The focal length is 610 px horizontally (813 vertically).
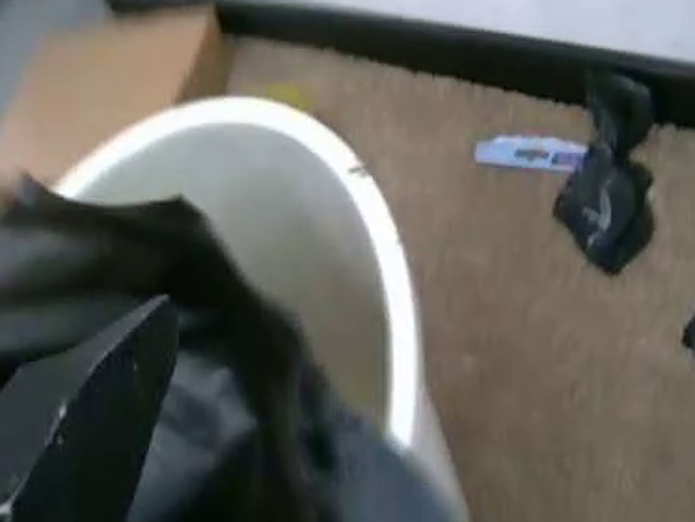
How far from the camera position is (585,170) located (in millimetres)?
527

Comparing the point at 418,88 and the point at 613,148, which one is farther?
the point at 418,88

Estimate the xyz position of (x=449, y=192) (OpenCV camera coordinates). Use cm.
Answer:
(9.8, -4.8, 58.3)

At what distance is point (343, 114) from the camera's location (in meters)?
0.677

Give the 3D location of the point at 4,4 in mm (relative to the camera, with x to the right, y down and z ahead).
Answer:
(-601, -336, 1101)

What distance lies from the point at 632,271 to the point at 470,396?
0.150 metres

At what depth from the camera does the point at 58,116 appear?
78.8 cm

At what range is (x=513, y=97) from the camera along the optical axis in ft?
1.954

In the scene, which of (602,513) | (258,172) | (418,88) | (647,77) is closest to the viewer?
(258,172)

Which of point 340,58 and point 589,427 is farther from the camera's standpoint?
point 340,58

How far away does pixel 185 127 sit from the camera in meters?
0.333

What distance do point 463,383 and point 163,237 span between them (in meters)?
0.334

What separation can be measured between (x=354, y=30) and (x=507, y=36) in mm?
174

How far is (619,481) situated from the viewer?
422 millimetres

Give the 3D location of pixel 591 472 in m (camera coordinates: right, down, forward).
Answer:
(0.179, 0.116, 0.433)

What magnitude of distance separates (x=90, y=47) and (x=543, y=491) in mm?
702

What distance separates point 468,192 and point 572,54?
0.127m

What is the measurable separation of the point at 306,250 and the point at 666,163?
0.337 metres

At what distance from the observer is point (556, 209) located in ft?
1.738

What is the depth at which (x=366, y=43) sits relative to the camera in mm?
668

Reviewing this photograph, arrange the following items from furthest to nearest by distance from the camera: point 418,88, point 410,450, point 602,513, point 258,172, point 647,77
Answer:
1. point 418,88
2. point 647,77
3. point 602,513
4. point 258,172
5. point 410,450

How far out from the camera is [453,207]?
1.887ft

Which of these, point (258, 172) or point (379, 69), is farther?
point (379, 69)
